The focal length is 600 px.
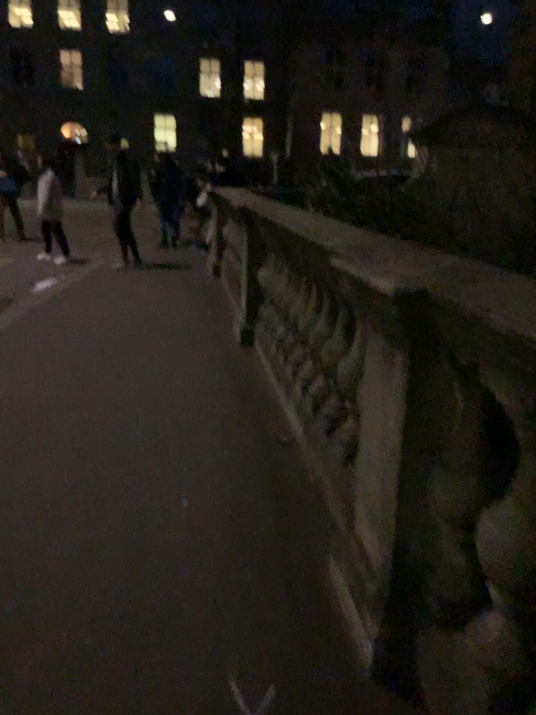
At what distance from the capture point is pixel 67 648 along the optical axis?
1.69m

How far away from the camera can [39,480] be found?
264cm

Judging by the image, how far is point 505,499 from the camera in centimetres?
126

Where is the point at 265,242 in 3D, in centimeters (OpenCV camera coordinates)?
(-1, -73, 409)

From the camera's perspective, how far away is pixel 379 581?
1665mm

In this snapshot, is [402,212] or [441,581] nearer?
[441,581]

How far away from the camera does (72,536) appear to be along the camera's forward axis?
223cm

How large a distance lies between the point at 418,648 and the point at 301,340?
72.6 inches

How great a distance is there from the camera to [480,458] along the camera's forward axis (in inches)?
57.6

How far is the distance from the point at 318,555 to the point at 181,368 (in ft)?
7.23

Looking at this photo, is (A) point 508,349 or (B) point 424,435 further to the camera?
(B) point 424,435

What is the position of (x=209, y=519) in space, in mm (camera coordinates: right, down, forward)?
(-226, 667, 2352)

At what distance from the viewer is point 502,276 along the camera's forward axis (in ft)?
4.45

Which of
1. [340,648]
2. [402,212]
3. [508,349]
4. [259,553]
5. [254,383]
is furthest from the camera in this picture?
[254,383]

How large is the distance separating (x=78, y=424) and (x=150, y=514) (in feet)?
3.36

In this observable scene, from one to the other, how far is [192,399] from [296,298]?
2.83 ft

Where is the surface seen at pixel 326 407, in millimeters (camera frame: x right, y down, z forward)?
(264, 257, 2643)

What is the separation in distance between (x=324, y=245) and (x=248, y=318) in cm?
239

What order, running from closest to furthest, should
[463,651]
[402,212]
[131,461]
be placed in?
[463,651] < [131,461] < [402,212]

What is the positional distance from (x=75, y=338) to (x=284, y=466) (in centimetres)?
269

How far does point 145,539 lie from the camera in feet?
7.27

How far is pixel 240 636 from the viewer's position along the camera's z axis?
5.73ft
